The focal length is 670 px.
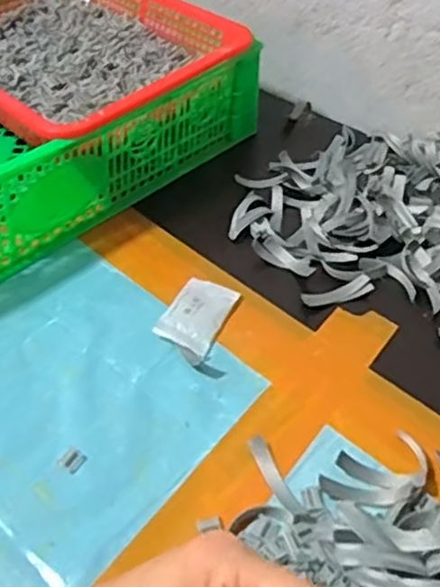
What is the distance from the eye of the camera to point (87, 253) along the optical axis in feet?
1.757

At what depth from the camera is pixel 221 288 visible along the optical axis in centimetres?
51.4

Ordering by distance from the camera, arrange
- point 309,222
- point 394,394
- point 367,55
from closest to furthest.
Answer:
point 394,394 → point 309,222 → point 367,55

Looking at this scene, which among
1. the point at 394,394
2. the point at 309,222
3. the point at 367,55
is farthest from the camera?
the point at 367,55

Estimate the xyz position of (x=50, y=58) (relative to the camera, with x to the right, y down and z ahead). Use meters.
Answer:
(-0.172, -0.237, 0.640)

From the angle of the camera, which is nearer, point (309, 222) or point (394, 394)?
point (394, 394)

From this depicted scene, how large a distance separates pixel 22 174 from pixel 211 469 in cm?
23.5

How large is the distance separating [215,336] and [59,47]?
0.360 metres

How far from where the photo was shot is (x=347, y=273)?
530mm

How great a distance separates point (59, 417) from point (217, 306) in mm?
134

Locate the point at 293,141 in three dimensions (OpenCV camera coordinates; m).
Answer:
(0.074, -0.154, 0.662)

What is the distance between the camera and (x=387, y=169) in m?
0.605

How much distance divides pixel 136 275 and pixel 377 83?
0.313 meters

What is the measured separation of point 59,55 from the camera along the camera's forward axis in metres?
0.640

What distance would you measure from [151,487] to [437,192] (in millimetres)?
318

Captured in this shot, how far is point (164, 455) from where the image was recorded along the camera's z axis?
0.423 meters

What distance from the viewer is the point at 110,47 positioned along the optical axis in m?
0.635

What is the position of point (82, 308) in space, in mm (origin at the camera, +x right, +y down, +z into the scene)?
(-100, 8, 496)

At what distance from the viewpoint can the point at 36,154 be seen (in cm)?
46.8

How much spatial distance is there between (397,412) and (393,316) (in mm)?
80

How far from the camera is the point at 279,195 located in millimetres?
592

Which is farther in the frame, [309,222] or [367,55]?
[367,55]
